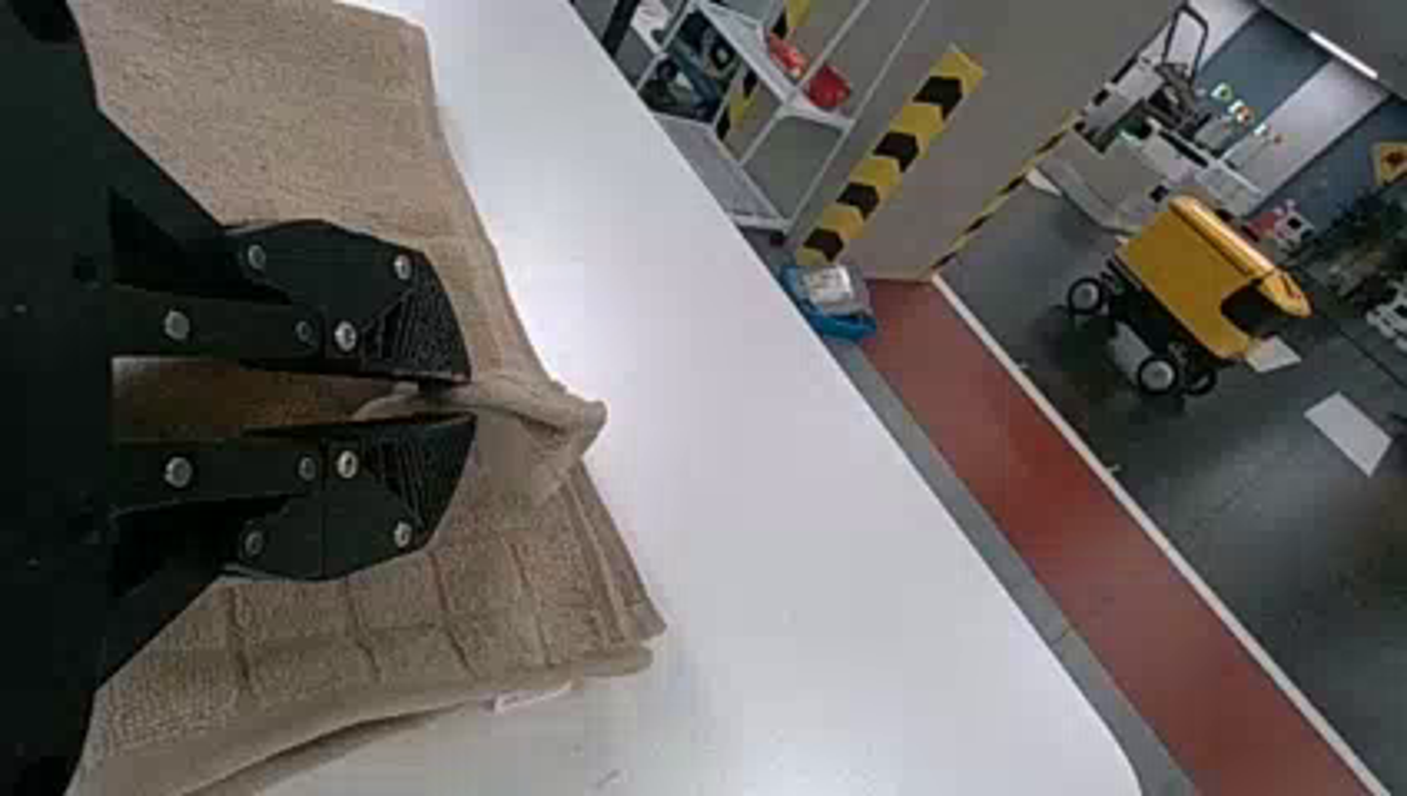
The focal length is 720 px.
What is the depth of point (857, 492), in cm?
40.2
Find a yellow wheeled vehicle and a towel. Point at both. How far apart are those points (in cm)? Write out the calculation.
Yellow wheeled vehicle: at (1192, 293), depth ≈ 328.8 cm
Towel: at (270, 91), depth ≈ 34.9 cm
Offset in the image plane ≈ 244.0 cm
Depth offset = 328.8 - 34.9 = 293.9 cm
Distance = √(offset in the image plane² + depth offset²) = √(244.0² + 293.9²) = 382.0 cm
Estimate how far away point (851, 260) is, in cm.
252.2
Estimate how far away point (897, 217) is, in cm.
244.8
